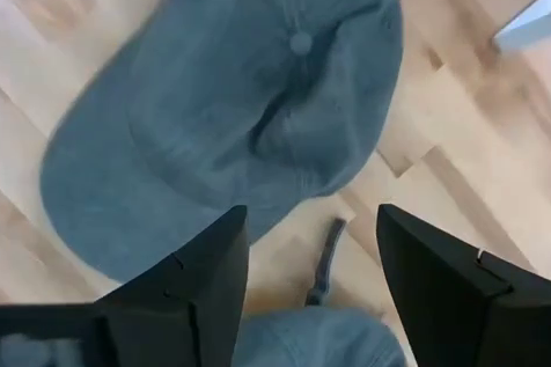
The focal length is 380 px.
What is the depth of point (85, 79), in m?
0.262
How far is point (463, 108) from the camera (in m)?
0.301
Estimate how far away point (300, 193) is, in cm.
25.6
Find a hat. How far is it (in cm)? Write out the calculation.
Position in the image: (229, 105)
Edge pixels: (133, 36), (335, 191)
Apparent size = sqrt((335 - 133)^2 + (191 - 36)^2) = 255 px
Actual size: about 17.8 cm
Distance from the camera = focal length * actual size / apparent size = 380 * 17.8 / 255 = 26.5 cm
